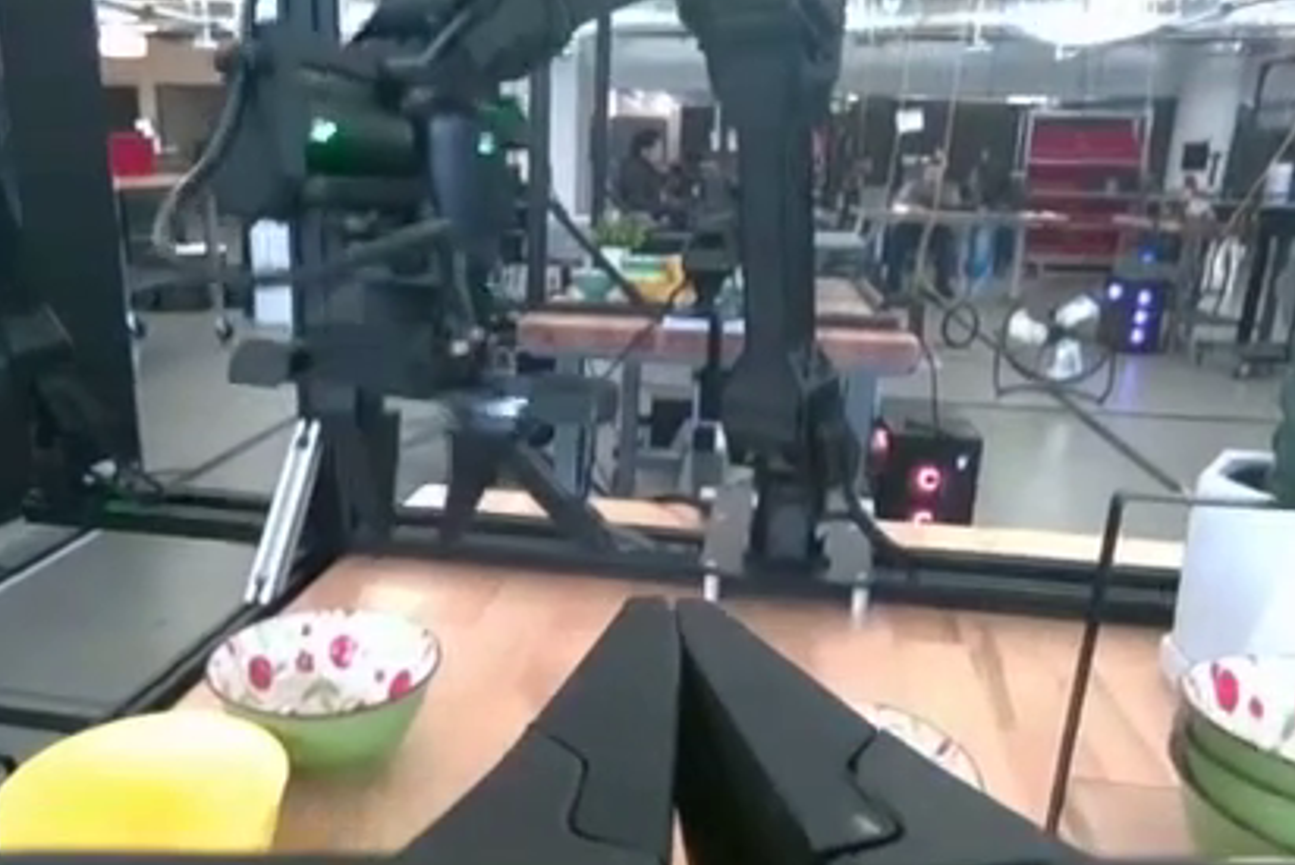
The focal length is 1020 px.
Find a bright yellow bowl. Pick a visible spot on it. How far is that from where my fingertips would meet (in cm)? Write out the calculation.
Where the fingertips would meet: at (672, 660), depth ≈ 10.9 cm
Bright yellow bowl: at (161, 781), depth ≈ 47.8 cm
Forward = object depth − fingertip depth = 47.8 − 10.9 = 36.9 cm
Right of the fingertips ≈ -20.6 cm
Down from the fingertips ≈ 12.1 cm
Distance = √(forward² + right² + down²) = √(36.9² + (-20.6)² + 12.1²) = 44.0 cm
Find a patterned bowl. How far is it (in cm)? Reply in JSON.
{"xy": [322, 671], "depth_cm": 58.5}
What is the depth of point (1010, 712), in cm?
59.1
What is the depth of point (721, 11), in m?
0.598
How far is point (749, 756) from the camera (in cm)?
7.3
